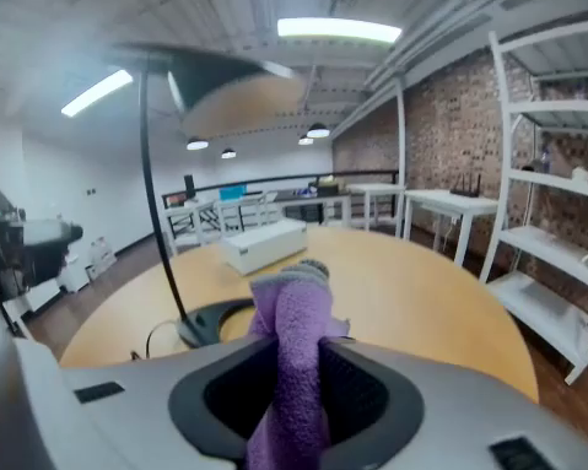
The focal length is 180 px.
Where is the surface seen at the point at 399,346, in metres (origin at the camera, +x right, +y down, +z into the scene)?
(0.161, 0.170, 0.229)

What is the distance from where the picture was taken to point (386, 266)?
0.456 metres

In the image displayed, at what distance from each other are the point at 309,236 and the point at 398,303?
45.5 centimetres

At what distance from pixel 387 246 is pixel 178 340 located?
62.9 cm

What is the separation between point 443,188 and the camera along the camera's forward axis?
201.2 cm

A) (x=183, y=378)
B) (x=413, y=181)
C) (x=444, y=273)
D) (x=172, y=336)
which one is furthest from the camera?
(x=413, y=181)

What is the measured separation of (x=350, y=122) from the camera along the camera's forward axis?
450.5 centimetres

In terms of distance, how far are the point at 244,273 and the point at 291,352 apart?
418mm

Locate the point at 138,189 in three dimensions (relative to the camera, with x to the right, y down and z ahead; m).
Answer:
(-3.627, -1.082, 3.509)

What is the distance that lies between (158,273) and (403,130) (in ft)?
11.325

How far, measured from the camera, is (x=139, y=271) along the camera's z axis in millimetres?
2183

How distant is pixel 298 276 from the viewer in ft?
0.338

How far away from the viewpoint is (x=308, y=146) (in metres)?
5.173

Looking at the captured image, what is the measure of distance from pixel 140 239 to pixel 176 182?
206.8cm

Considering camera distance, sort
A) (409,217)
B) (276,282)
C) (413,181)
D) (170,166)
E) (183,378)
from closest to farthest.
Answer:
(183,378)
(276,282)
(409,217)
(413,181)
(170,166)

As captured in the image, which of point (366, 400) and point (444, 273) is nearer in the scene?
point (366, 400)

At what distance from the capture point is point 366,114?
376.6 cm

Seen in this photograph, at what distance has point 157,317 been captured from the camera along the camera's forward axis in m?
0.332

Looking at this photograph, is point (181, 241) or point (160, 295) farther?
point (181, 241)

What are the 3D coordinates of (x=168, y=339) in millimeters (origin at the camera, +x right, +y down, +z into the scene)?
(-232, 190, 273)

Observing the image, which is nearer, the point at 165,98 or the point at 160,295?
the point at 160,295

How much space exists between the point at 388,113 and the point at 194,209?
3.732 metres

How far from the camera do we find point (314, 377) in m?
0.083
